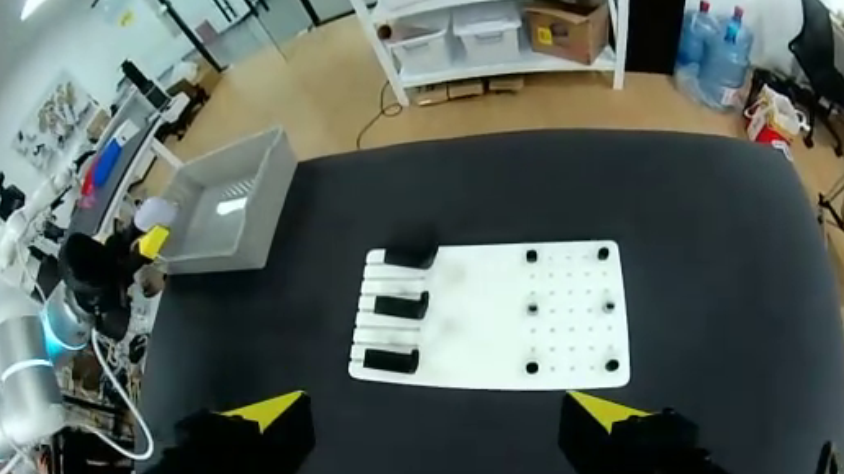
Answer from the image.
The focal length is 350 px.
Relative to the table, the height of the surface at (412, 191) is 0.0 inches.
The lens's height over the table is 13.8 inches.
